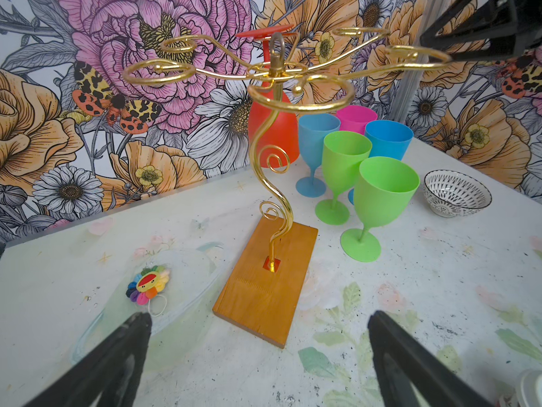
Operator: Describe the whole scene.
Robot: A white table with faded floral designs holds a curly gold wire stand on a wooden base, with green, blue and pink goblets and a small patterned bowl behind it. A colorful flower trinket with a ring lies on the left. The wall behind is covered in bold floral wallpaper, and dark gripper fingers show at the bottom edge.
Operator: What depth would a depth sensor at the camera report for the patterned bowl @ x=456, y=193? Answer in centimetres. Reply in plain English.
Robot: Around 52.9 centimeters.
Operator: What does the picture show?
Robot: A gold wire holder on a wooden base stands on a white table with colorful plastic goblets, a patterned bowl and a small rainbow flower trinket.
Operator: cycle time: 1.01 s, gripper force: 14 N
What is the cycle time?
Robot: The cycle time is 1.01 s.
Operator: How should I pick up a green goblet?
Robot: Gently, by its stem.
